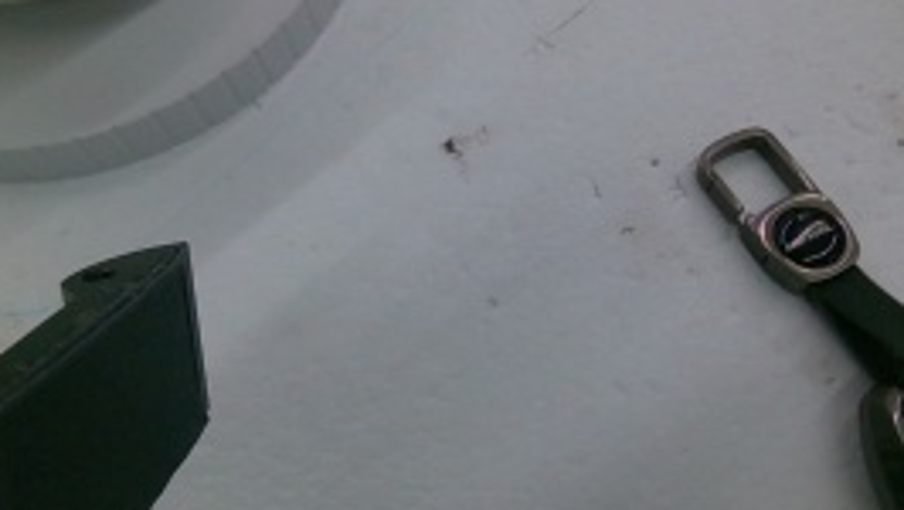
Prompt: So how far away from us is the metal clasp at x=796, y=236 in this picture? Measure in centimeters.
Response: 16.9 cm

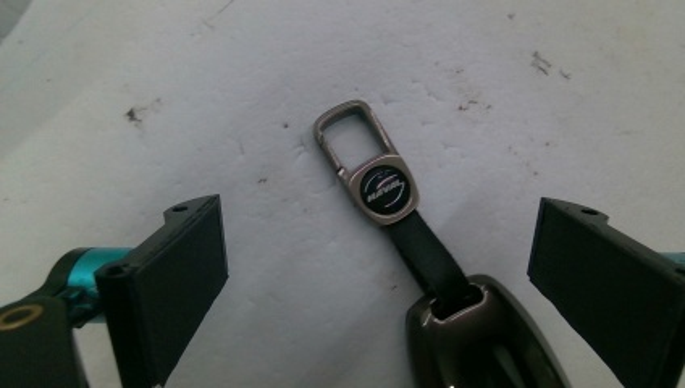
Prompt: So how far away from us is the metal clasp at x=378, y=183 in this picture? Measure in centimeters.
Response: 11.1 cm

